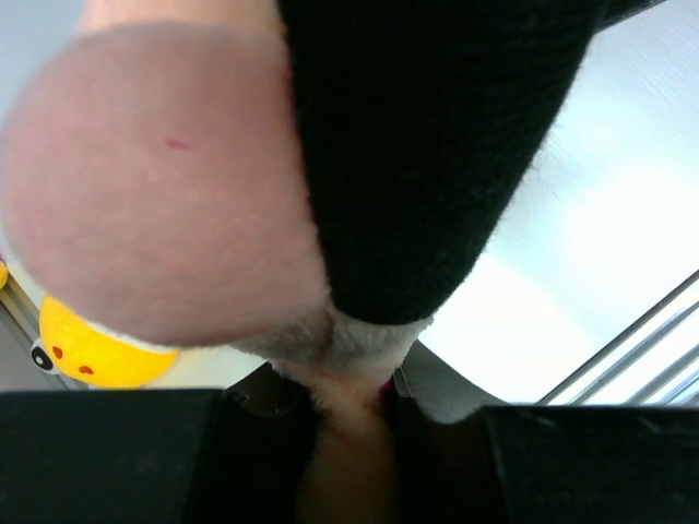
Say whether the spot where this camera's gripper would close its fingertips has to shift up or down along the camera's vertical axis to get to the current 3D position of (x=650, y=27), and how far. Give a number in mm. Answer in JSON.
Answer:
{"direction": "up", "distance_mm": 223}

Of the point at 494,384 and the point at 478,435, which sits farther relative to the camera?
the point at 494,384

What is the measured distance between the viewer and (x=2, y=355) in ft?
1.47

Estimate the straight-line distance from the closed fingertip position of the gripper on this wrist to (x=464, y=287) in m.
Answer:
0.25

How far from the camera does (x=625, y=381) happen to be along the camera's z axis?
0.36 meters

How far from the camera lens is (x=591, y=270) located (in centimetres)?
37.0

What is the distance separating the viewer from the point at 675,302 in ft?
1.17

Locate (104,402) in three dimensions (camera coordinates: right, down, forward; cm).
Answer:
(-2.0, 1.1, 3.4)

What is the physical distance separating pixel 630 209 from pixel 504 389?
0.19 metres

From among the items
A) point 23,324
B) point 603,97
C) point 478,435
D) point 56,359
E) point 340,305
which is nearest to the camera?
point 478,435

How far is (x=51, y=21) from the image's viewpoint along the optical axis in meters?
0.44

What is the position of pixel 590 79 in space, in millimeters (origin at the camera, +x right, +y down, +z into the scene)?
(208, -162, 372)

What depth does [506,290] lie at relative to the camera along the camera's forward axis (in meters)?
0.38

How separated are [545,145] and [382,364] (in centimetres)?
36.1

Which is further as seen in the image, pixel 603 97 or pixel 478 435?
pixel 603 97

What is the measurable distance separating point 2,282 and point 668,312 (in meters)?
0.64

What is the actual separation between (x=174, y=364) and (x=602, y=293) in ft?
1.32

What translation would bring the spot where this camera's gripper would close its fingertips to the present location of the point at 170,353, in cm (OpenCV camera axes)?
(-16.6, 6.2, 23.1)

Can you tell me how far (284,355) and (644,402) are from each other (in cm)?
39.8

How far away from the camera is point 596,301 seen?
1.209 ft

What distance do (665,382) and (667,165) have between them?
186 mm

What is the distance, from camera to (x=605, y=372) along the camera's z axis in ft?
1.19

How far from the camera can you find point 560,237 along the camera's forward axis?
37.3 centimetres

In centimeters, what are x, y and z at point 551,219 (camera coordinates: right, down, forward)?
(17.3, -3.8, 37.5)

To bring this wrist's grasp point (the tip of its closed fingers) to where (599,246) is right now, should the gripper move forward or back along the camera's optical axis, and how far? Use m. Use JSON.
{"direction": "forward", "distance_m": 0.220}

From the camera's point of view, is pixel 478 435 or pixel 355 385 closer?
pixel 478 435

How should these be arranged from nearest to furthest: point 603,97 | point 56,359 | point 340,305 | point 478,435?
point 478,435 < point 340,305 < point 56,359 < point 603,97
